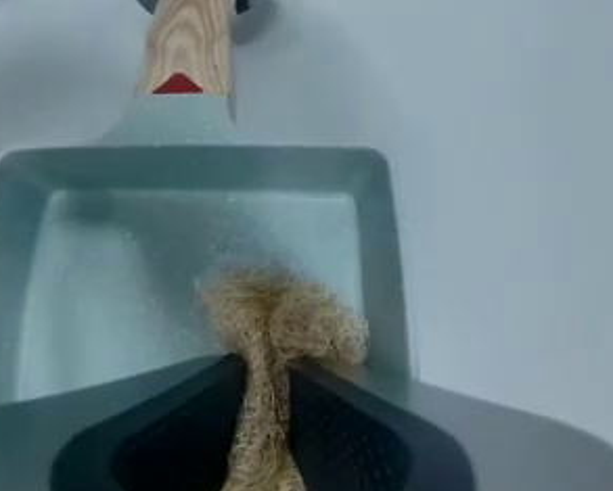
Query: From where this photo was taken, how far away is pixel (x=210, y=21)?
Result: about 0.100 m
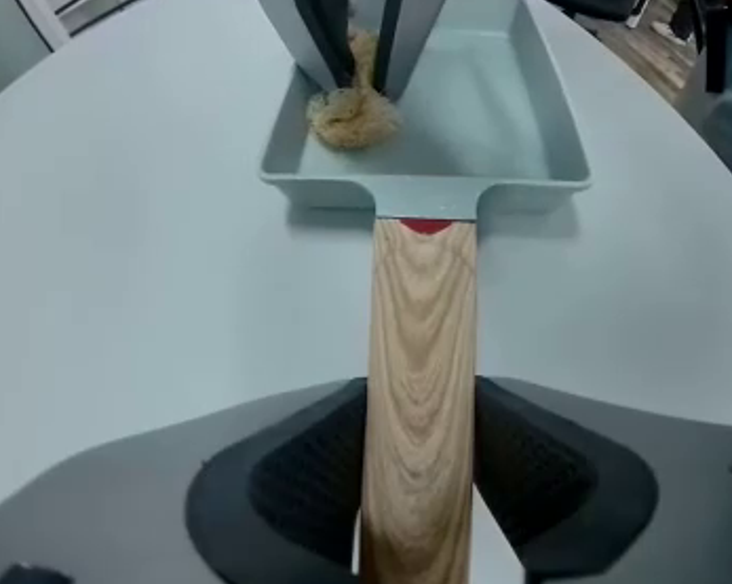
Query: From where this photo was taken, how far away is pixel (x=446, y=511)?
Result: about 0.084 m
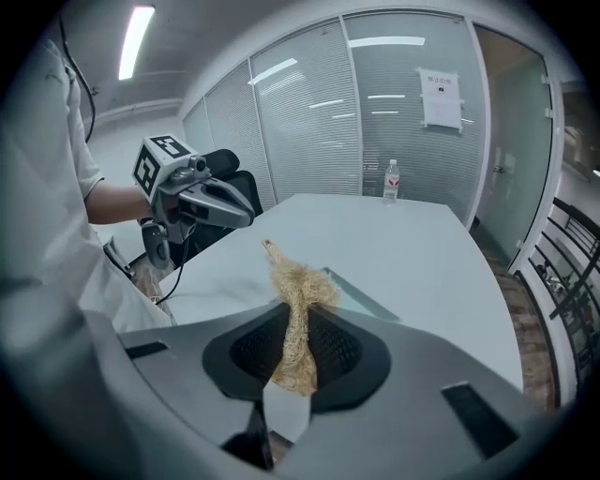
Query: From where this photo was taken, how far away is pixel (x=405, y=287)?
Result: about 0.241 m
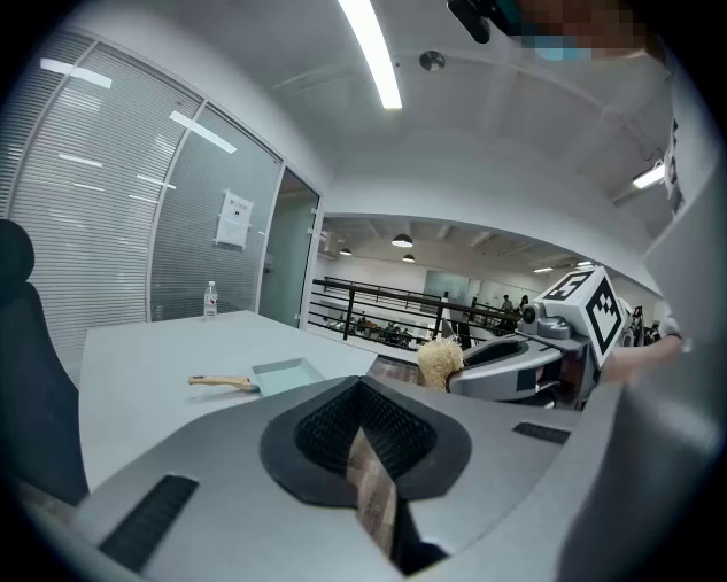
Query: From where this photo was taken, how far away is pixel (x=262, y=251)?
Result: about 1.575 m
